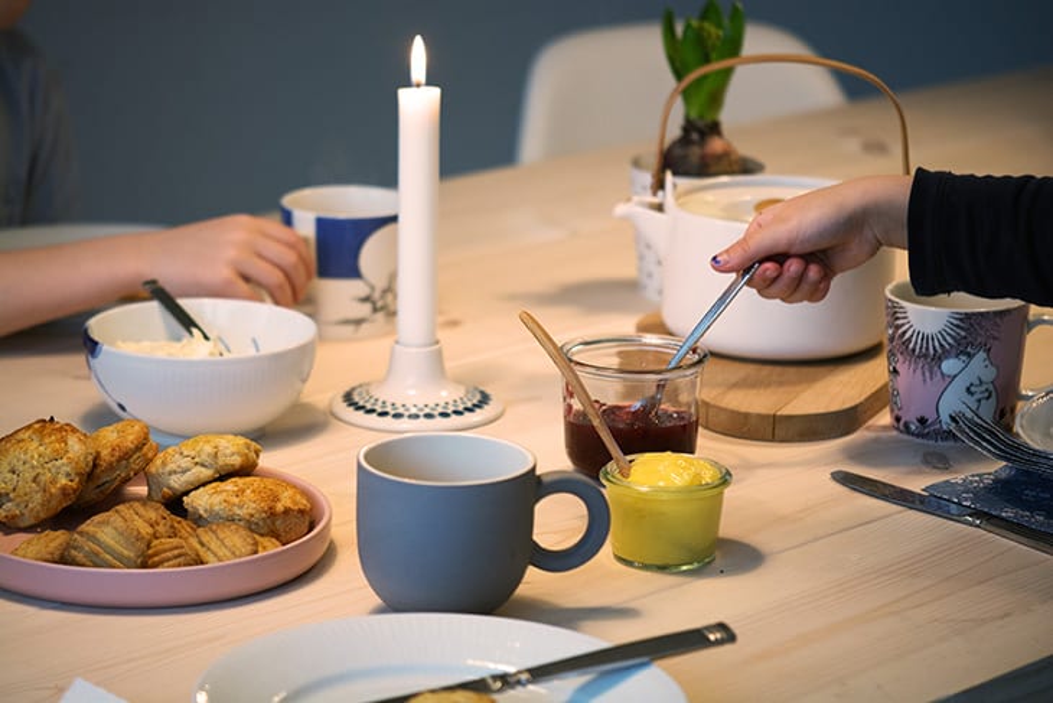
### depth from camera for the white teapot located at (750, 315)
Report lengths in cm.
146.4 centimetres

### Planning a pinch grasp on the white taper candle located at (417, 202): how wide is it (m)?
0.022 metres

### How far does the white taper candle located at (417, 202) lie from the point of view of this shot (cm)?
138.4 centimetres

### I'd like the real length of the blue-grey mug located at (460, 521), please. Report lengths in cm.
12.2 centimetres

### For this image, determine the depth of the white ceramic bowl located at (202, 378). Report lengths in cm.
132.3 centimetres

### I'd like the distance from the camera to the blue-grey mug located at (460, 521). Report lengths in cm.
112.0 centimetres

